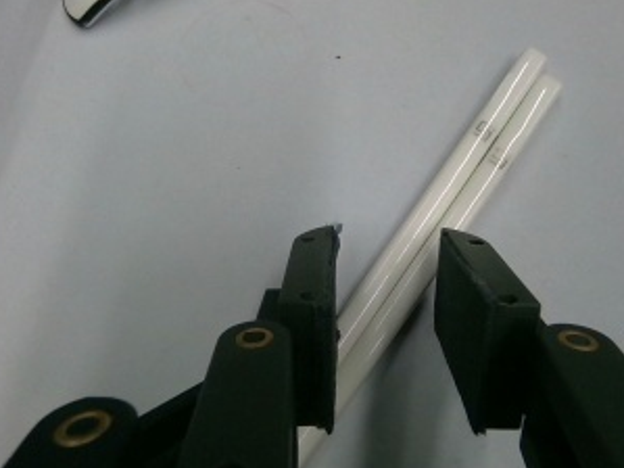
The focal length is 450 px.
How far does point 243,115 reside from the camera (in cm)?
13.2

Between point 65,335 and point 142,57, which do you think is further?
point 142,57

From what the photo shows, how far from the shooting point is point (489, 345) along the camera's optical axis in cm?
6.8

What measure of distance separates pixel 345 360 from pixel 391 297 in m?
0.019

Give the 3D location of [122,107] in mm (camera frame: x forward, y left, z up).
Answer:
(136, 55, 37)

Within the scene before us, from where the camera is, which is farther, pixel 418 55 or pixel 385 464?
pixel 418 55

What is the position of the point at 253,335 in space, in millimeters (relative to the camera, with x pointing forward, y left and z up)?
(71, 9, -16)

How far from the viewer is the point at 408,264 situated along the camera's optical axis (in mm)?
113

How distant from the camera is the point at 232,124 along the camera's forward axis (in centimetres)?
13.1

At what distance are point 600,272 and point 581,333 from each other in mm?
54

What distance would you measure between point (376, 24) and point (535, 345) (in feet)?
0.359

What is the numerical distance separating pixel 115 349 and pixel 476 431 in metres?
0.086

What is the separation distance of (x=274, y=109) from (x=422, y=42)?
1.94 inches

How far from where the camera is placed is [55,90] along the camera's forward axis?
0.140m

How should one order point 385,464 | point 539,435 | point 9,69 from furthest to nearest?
point 9,69, point 385,464, point 539,435

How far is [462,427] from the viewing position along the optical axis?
0.330 feet

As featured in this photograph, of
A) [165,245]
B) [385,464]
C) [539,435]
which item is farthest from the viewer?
[165,245]

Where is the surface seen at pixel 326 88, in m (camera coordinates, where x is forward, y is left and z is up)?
(0.132, -0.005, 0.042)

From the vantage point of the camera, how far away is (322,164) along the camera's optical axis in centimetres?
12.5

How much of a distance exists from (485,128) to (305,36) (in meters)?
0.061

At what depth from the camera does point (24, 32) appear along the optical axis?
0.486 ft

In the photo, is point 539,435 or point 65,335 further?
point 65,335

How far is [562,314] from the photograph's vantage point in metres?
0.106
